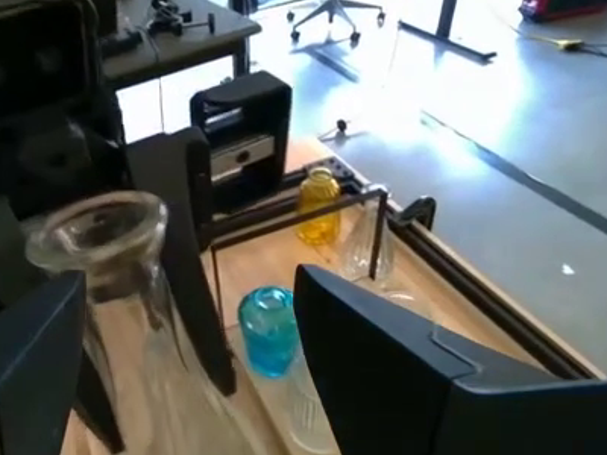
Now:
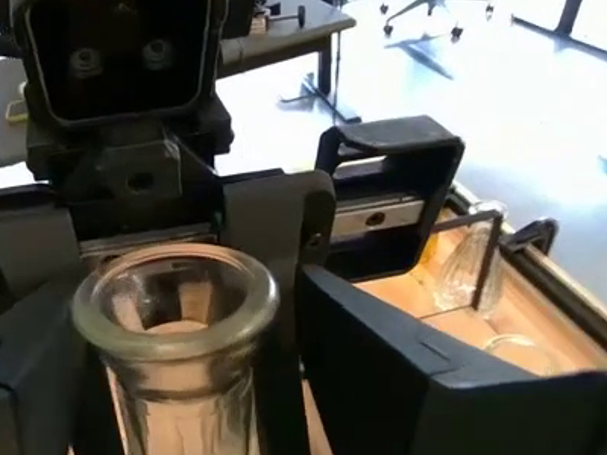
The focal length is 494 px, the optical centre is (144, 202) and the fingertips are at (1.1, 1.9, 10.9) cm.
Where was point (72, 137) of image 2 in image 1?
out of view
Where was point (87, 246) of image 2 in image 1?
[25, 223]
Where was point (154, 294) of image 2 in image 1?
[84, 243]
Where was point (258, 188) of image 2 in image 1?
[151, 145]
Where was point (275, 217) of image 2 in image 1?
[166, 166]
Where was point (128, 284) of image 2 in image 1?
[63, 236]
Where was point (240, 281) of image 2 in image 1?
[143, 210]
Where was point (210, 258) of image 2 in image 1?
[120, 202]
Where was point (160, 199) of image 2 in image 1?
[75, 171]
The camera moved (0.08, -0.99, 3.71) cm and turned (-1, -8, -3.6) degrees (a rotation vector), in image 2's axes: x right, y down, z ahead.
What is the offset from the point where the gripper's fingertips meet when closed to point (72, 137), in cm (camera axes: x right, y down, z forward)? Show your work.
Same point in image 1: out of view, so can't triangulate
Depth: about 12.6 cm
Right of the camera = (x - centre x) * depth / focal length = (72 - 144) * 12.6 / 494 = -1.8 cm
Down from the camera = (y - centre y) * depth / focal length = (137 - 202) * 12.6 / 494 = -1.7 cm
Offset = (right, down, depth) - fingertips = (-1.8, -1.7, 12.6) - (1.1, 1.9, 10.9) = (-2.9, -3.6, 1.7) cm
Between the fingers? no
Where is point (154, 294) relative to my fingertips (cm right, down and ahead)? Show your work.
Same point in image 1: (84, 243)
Lens distortion: small
Corrected for the turn = (84, 243) rotated by (1, 8, 3.6) degrees = (151, 232)
Shift in y = 232 - 294 = -62 px
Pixels from centre = 232 - 202 = 30 px
Depth = (focal length * move down - pixels from centre * move ahead) / shift = (494 * (-0.99) - 30 * 3.71) / (-62) = (-489.06 - 111.3) / (-62) = -600.36 / (-62) = 9.7 cm
Right of the camera = (x - centre x) * depth / focal length = (154 - 144) * 9.7 / 494 = 0.2 cm
Down from the camera = (y - centre y) * depth / focal length = (294 - 202) * 9.7 / 494 = 1.8 cm
Offset = (right, down, depth) - fingertips = (0.2, 1.8, 9.7) - (1.1, 1.9, 10.9) = (-0.9, -0.1, -1.2) cm
Between the fingers? yes
